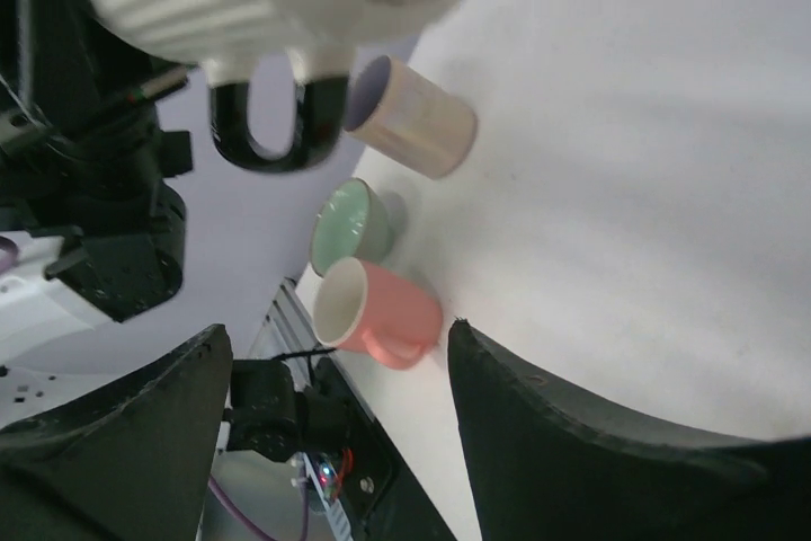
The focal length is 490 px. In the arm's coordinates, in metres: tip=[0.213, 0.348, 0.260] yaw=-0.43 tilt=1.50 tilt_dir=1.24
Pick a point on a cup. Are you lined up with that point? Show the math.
Cup: at (376, 316)
Where the gripper would land if lowered vertically: (699, 439)
Offset right in the picture ≈ -0.165 m
Offset up in the picture ≈ 0.121 m
Picture right, in the arm's axes = (cos(yaw), sin(yaw)) = (cos(-0.43), sin(-0.43)) = (0.909, -0.417)
Picture up, in the arm's axes = (-sin(yaw), cos(yaw)) = (0.417, 0.909)
Move = offset right × picture right + offset up × picture up = -0.165 × (0.909, -0.417) + 0.121 × (0.417, 0.909) = (-0.100, 0.179) m
Goal = tip + move = (0.213, 0.348) + (-0.100, 0.179) = (0.113, 0.527) m
Length of the move = √((-0.100)² + 0.179²) = 0.205 m
Lined up (within 0.02 m)? 0.205 ≥ 0.02, so no
